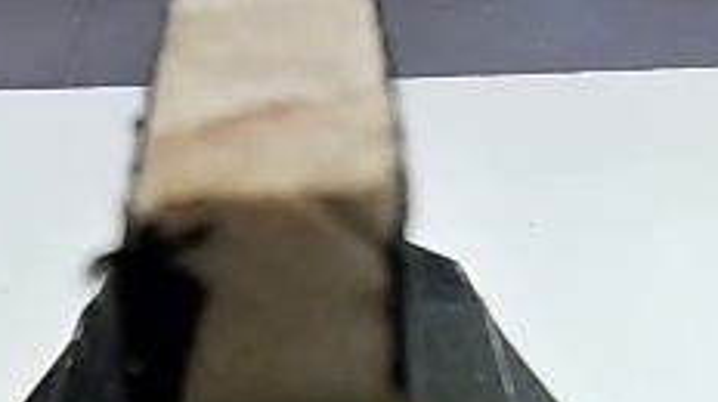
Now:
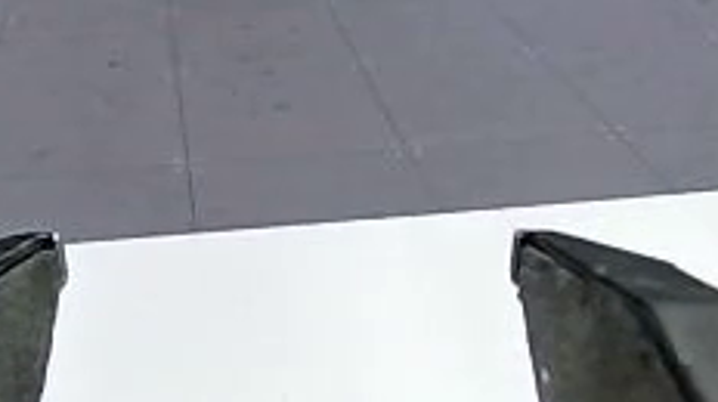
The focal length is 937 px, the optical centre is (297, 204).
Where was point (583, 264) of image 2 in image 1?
on the gripper
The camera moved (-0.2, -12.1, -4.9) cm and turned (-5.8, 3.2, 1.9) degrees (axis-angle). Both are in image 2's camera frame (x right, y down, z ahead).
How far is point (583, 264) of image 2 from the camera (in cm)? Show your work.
Match in image 1: it moves with the camera, so can't triangulate
Estimated depth ≈ 8.4 cm
